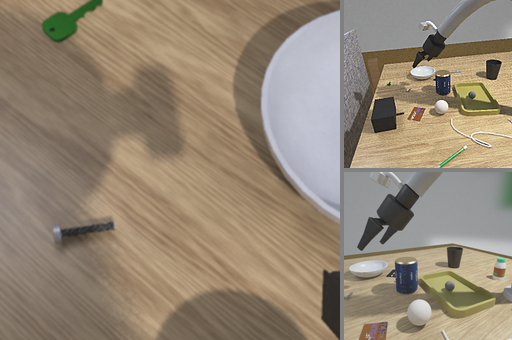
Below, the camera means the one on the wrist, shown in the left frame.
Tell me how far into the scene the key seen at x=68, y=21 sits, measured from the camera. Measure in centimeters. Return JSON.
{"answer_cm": 40.2}
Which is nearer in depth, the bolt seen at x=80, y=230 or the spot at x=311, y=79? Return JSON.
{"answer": "bolt seen at x=80, y=230"}
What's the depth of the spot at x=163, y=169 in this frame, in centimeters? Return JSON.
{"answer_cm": 35.9}
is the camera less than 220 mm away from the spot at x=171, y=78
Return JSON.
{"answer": false}
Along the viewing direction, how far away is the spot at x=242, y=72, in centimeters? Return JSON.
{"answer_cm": 39.6}
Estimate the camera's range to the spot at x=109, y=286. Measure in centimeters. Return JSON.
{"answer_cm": 32.4}
